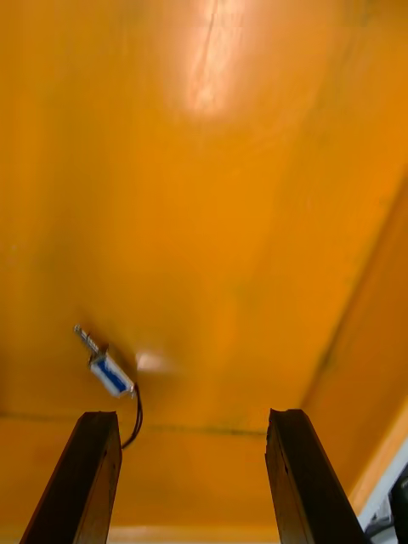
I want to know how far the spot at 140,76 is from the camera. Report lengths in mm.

It's 159 mm away.

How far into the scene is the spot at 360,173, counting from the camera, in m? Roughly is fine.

The depth is 0.19 m.

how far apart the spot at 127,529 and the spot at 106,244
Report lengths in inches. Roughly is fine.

Estimated: 7 in.

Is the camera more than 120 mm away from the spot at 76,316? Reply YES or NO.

YES

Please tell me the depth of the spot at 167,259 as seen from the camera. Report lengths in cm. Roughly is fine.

The spot at 167,259 sits about 20 cm away.

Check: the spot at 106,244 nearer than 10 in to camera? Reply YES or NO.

YES

